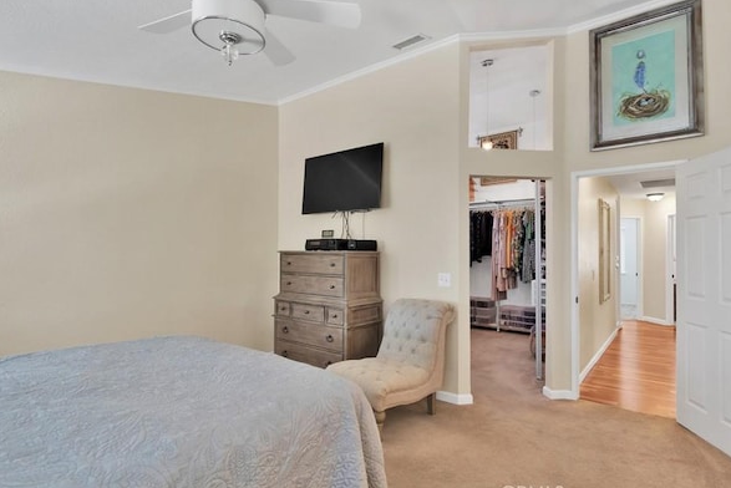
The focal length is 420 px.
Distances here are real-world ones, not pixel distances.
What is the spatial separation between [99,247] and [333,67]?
2.95 metres

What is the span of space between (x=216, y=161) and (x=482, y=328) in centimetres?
483

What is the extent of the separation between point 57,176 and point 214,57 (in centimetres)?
187

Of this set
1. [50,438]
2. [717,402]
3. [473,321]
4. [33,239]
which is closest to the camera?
[50,438]

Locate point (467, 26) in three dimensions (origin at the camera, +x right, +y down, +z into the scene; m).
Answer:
(0.86, -1.82, 3.47)

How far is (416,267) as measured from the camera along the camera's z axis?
12.9 feet

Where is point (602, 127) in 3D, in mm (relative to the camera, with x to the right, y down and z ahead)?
(1969, -968, 3423)

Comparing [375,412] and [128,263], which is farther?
[128,263]

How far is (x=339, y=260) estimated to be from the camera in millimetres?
3905

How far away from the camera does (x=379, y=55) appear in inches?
157

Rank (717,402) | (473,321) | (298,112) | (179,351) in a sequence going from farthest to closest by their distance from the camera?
(473,321), (298,112), (717,402), (179,351)

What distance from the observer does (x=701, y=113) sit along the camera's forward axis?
2.97 metres

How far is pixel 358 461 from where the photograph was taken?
1636 millimetres

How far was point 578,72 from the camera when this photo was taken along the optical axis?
3557 mm

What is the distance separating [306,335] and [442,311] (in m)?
1.40

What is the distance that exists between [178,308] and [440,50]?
375cm

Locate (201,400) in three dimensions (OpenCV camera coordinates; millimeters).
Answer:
(-591, 563, 1535)

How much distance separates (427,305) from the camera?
3.58 m

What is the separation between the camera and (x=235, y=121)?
5.00m

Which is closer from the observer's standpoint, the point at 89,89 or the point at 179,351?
the point at 179,351

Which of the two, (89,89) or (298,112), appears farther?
(298,112)

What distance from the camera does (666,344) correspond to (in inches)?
228

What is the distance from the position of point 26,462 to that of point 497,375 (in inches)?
162
